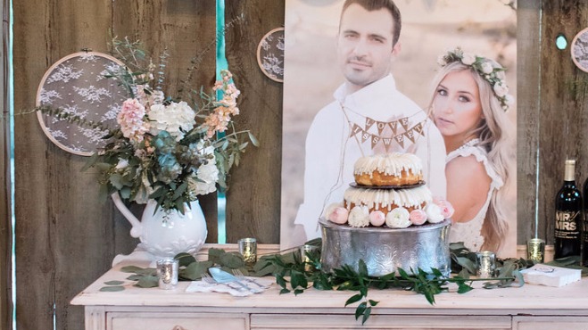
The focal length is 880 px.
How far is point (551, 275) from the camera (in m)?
2.281
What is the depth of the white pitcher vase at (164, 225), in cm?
238.9
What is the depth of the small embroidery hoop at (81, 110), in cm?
263.1
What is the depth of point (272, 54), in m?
2.635
